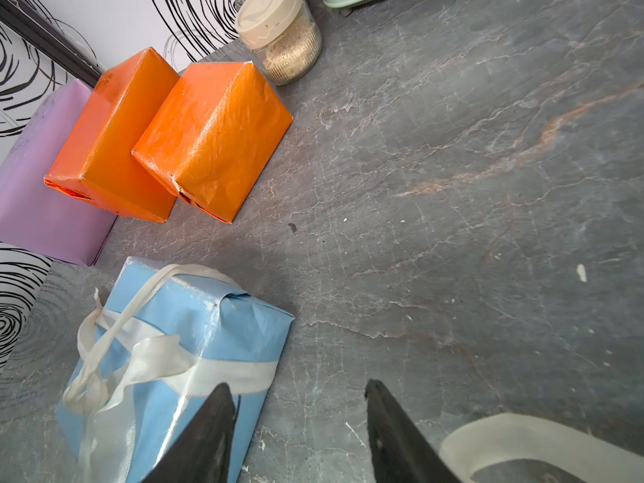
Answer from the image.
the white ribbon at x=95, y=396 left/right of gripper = left
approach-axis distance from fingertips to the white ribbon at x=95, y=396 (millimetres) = 45
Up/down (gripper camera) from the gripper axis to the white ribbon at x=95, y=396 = down
